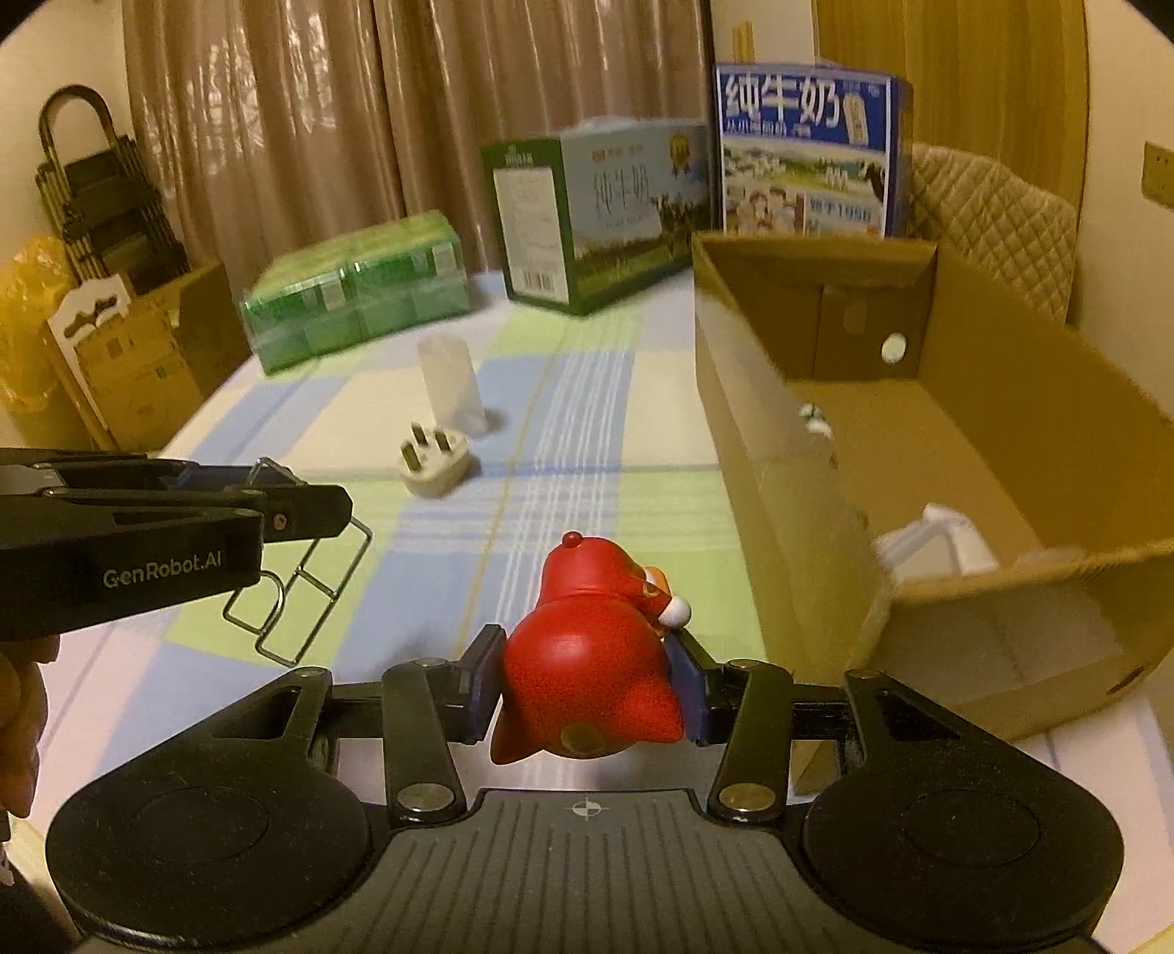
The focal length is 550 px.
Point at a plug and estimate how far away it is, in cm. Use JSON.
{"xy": [434, 465], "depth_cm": 36.8}
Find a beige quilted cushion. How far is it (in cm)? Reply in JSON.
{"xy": [1017, 230], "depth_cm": 53.1}
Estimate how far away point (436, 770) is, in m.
0.063
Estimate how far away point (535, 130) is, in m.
1.231
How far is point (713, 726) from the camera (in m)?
0.094
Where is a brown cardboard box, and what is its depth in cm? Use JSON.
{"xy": [1000, 419], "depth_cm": 31.0}
